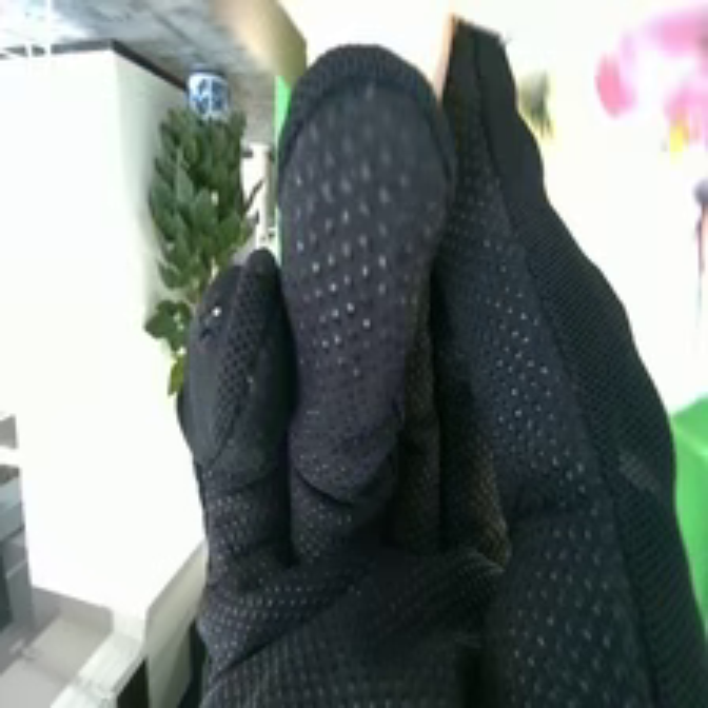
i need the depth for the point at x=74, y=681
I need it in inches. Roughly 64.2 inches.
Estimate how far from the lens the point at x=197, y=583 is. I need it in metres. 2.065 metres or so.
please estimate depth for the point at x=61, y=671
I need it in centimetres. It's 163.2 centimetres away.
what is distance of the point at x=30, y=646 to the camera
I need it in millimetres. It's 1647 millimetres away.
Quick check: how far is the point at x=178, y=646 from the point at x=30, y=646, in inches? Close to 25.1 inches.
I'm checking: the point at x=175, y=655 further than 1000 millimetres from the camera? yes
